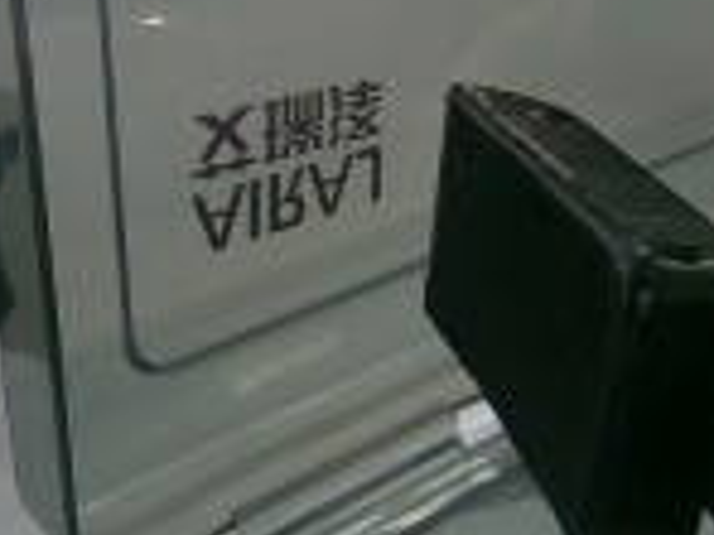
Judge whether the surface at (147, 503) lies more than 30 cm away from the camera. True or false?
false
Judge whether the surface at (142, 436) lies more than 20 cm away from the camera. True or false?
false
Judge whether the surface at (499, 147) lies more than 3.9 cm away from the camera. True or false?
true
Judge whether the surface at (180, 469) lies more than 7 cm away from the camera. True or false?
true
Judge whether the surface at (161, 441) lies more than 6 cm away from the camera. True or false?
true
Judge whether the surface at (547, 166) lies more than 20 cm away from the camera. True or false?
false
